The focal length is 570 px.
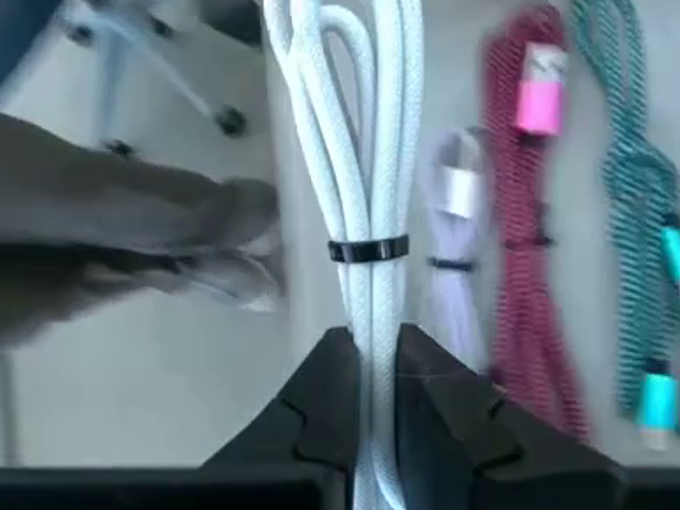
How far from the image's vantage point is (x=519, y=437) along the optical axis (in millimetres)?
64

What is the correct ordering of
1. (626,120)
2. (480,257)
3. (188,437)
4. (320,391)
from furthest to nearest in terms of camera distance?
1. (188,437)
2. (480,257)
3. (626,120)
4. (320,391)

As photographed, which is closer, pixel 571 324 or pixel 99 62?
pixel 571 324

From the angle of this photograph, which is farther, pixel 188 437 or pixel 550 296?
pixel 188 437

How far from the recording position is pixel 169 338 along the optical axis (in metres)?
1.431

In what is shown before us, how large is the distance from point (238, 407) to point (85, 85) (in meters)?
1.050

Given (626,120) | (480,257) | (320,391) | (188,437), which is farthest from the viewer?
(188,437)

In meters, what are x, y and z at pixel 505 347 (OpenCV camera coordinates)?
(0.059, 0.033, 0.207)

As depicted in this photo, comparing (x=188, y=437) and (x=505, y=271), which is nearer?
(x=505, y=271)

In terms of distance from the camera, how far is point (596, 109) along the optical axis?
0.204 m

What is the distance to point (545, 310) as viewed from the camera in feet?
0.669

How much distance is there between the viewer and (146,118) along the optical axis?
4.904 ft

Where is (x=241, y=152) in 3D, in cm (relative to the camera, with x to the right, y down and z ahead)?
(-23.7, -24.6, 134.9)

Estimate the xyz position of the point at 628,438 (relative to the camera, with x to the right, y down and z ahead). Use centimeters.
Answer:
(9.9, 6.3, 19.9)

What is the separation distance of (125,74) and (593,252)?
1562mm

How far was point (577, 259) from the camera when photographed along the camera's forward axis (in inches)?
8.23

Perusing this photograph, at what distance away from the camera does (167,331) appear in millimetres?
1434

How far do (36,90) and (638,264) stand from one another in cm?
196.9

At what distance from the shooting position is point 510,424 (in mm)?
68

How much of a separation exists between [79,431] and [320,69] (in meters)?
1.794

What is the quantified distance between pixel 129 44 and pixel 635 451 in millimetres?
1604

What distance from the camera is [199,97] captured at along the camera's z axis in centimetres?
139.1

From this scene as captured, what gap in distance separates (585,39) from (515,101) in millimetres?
30
